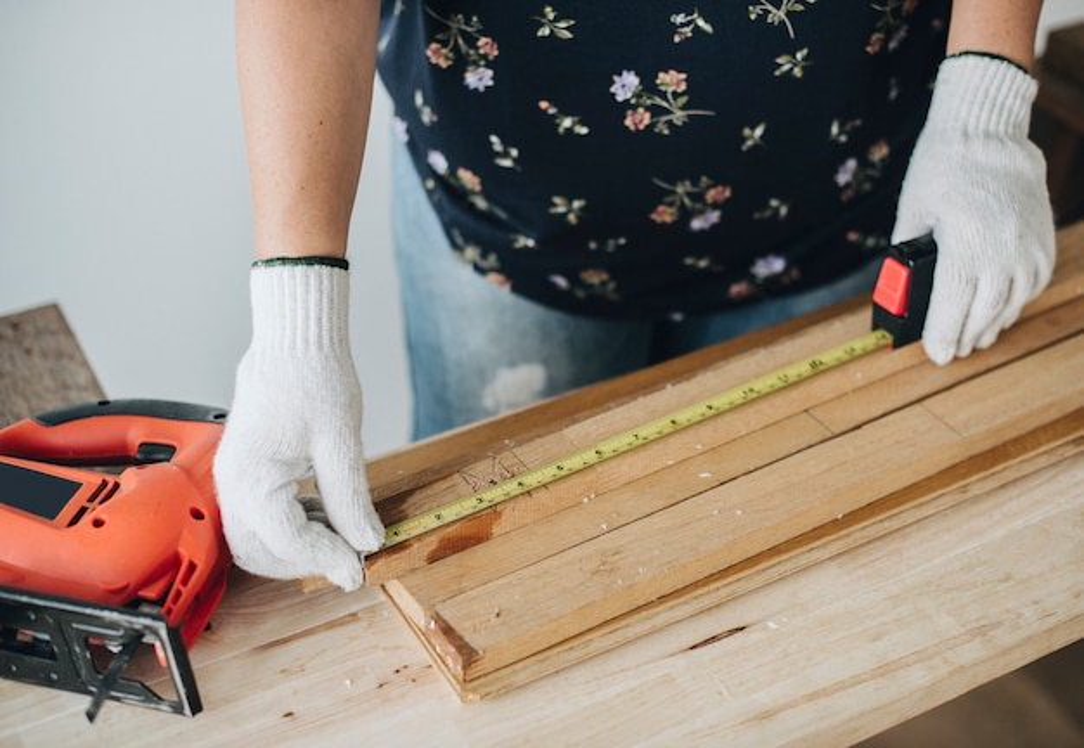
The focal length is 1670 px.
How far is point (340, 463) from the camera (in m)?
0.986
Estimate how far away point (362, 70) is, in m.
0.998
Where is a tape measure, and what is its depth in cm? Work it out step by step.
Pixel: (889, 329)
Edges: (385, 542), (930, 283)
Span in pixels = sqrt((930 - 385)^2 + (542 - 283)^2) = 603 px
Actual span ≈ 39.7 cm
Depth = focal length * actual span / span in pixels = 1670 * 39.7 / 603 = 109.9 cm
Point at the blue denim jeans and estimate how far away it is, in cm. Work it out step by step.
Pixel: (529, 336)
Edges: (404, 315), (868, 291)
Span in pixels = sqrt((868 - 404)^2 + (315 - 291)^2) = 465 px
Actual span ≈ 36.5 cm
Depth = focal length * actual span / span in pixels = 1670 * 36.5 / 465 = 131.1 cm
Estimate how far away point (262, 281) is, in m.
0.977
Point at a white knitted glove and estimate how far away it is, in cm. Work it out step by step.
Pixel: (298, 433)
Edges: (295, 264), (298, 575)
Span in pixels = sqrt((298 - 295)^2 + (575 - 264)^2) = 311 px
Actual span ≈ 18.3 cm
Depth = focal length * actual span / span in pixels = 1670 * 18.3 / 311 = 98.3 cm
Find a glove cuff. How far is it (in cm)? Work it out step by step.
Pixel: (982, 96)
Edges: (934, 90), (1034, 99)
Span in pixels = sqrt((1034 - 934)^2 + (99 - 90)^2) = 100 px
Actual span ≈ 6.7 cm
Depth = focal length * actual span / span in pixels = 1670 * 6.7 / 100 = 111.9 cm
